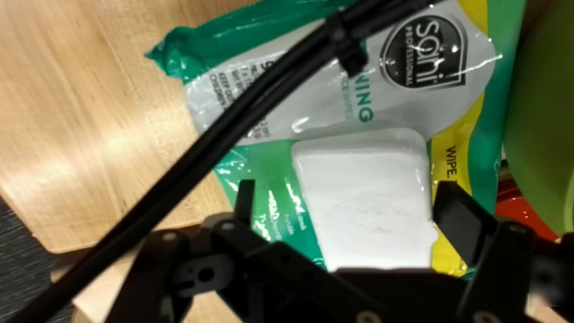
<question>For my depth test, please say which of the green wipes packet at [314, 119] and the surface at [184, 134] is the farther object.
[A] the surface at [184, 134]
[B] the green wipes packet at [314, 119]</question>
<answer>A</answer>
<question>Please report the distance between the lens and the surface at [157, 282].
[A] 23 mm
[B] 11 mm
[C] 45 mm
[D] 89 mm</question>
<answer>D</answer>
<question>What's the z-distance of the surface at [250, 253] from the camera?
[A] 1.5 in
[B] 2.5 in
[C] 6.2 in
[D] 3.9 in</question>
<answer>D</answer>
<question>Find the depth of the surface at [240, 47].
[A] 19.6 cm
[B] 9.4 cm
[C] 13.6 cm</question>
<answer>C</answer>
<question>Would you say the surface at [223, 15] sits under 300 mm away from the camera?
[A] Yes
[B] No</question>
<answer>A</answer>
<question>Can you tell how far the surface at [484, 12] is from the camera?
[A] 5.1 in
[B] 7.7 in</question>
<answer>A</answer>
